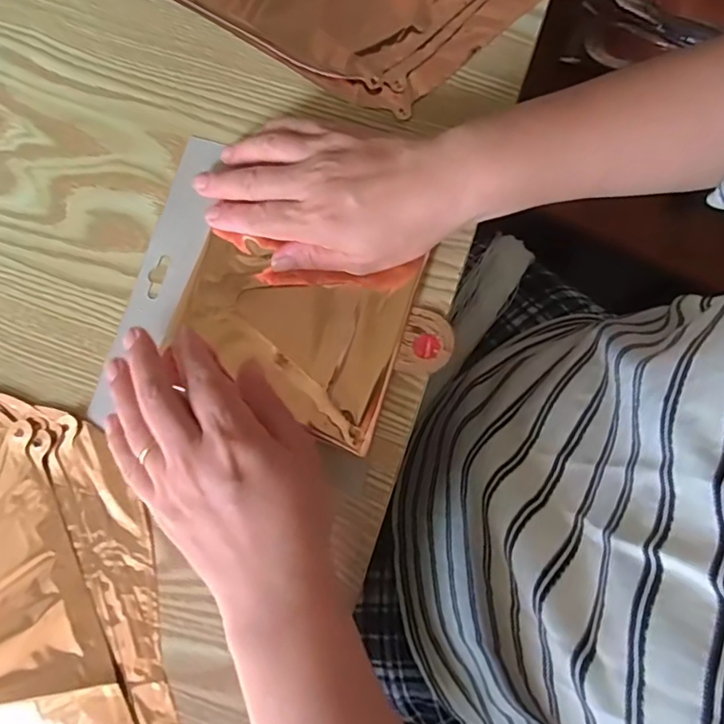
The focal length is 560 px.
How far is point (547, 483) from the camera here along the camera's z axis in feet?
1.104

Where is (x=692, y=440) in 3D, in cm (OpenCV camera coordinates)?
(13.3, 3.0, 23.5)

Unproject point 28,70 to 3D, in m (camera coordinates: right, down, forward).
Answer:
(-0.227, -0.199, 0.356)

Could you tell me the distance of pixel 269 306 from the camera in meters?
0.337

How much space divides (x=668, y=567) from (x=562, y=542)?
0.073m

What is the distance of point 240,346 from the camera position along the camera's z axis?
329mm

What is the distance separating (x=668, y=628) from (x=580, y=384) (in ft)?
0.593

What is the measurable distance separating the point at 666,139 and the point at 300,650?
303mm

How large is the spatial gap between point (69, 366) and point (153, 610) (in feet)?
0.475

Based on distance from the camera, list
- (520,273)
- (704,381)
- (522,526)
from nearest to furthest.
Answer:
(704,381)
(522,526)
(520,273)

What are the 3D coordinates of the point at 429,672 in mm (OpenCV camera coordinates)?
(54, 242, 483)

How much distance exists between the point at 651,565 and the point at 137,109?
38.0 cm

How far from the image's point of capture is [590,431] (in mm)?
338

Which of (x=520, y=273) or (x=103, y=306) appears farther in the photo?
(x=520, y=273)

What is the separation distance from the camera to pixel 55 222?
34.4cm

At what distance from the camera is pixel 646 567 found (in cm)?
23.6

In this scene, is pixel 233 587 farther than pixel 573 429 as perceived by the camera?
No

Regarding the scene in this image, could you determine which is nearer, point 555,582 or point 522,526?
point 555,582

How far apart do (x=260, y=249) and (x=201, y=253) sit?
1.46 inches

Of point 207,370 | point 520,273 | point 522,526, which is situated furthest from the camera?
point 520,273

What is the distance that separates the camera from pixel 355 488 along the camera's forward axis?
1.080 ft

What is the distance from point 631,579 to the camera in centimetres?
24.1

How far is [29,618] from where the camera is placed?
0.316 m
